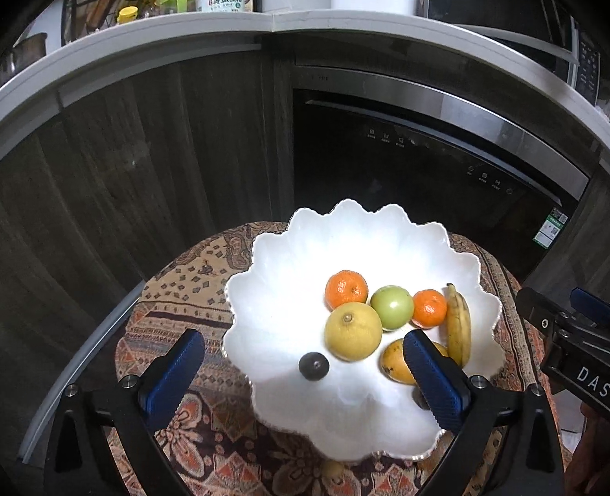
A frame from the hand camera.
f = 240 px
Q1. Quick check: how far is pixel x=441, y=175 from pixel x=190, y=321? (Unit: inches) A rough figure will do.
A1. That's roughly 18 inches.

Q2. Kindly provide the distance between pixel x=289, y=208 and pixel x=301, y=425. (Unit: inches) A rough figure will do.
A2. About 22 inches apart.

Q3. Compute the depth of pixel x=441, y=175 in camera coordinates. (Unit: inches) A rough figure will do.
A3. Somewhere near 15 inches.

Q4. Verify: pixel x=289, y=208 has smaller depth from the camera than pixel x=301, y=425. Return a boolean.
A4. False

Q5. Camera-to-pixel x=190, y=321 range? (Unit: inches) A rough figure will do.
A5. It's about 10 inches away.

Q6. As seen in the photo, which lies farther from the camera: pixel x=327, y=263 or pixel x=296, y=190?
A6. Pixel x=296, y=190 is further.

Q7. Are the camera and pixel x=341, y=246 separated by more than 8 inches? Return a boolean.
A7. True

